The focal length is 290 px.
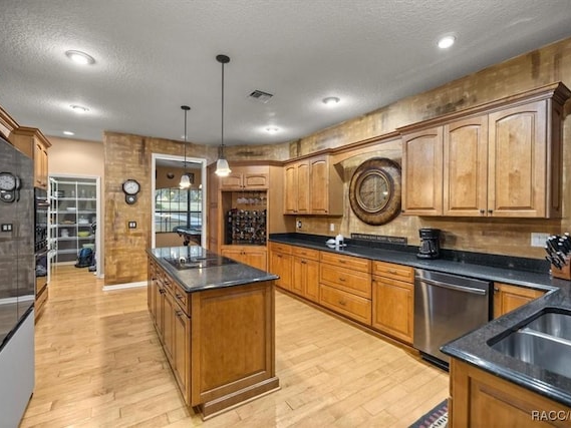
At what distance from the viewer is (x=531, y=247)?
254 cm

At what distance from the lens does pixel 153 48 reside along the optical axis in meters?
2.50

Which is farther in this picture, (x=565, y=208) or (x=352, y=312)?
(x=352, y=312)

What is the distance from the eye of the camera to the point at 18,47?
248 cm

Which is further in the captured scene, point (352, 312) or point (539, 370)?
point (352, 312)

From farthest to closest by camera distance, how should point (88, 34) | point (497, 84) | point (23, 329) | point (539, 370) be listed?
1. point (497, 84)
2. point (88, 34)
3. point (23, 329)
4. point (539, 370)

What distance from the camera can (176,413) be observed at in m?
2.03

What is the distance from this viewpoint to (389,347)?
9.97 ft

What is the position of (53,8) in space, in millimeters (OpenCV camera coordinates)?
(-1629, -1445, 2024)

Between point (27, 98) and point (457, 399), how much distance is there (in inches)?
202

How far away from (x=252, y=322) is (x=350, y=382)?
101cm

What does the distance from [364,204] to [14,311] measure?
12.3ft

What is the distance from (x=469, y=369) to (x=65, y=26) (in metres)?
3.28

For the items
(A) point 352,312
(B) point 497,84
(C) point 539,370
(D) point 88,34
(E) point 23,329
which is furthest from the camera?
(A) point 352,312

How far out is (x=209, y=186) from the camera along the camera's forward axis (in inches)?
238

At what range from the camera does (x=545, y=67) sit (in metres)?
2.46

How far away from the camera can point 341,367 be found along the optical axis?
2.64m

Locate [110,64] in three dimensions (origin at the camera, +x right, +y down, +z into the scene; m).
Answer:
(-1.68, -1.44, 2.78)

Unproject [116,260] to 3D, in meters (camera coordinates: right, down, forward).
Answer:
(-3.04, 0.83, 5.20)

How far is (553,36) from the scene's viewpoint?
7.60 ft

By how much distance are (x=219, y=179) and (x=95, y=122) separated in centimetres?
217

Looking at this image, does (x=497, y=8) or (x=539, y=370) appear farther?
(x=497, y=8)

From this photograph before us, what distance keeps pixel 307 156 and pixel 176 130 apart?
238cm
